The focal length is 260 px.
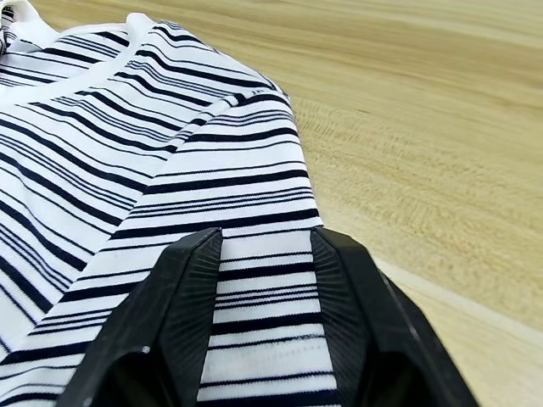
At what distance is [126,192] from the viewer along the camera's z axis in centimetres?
12.1

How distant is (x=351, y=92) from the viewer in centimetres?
14.8

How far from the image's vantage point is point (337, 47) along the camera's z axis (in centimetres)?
17.3

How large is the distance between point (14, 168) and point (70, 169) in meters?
0.03

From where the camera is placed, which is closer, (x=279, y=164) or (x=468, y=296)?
(x=468, y=296)

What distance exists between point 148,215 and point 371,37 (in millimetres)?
184

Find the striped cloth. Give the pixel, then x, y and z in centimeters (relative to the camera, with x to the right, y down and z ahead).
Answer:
(228, 178), at (-2.0, -1.9, 12.0)

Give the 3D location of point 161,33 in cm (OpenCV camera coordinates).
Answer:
(-7.7, -13.1, 18.2)

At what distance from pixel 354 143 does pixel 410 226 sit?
5.0 centimetres

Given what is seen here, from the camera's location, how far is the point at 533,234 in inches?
3.94

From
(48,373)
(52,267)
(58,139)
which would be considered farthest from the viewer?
(58,139)

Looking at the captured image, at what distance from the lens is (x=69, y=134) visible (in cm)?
14.4

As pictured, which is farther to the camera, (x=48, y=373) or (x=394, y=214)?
(x=394, y=214)

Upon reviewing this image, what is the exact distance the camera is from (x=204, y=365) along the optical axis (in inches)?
3.22

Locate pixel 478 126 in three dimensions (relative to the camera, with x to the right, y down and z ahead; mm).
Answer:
(105, -47, 130)

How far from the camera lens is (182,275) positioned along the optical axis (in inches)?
2.55

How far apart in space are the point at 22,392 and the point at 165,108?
0.14 m

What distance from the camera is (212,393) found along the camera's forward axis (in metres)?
0.08
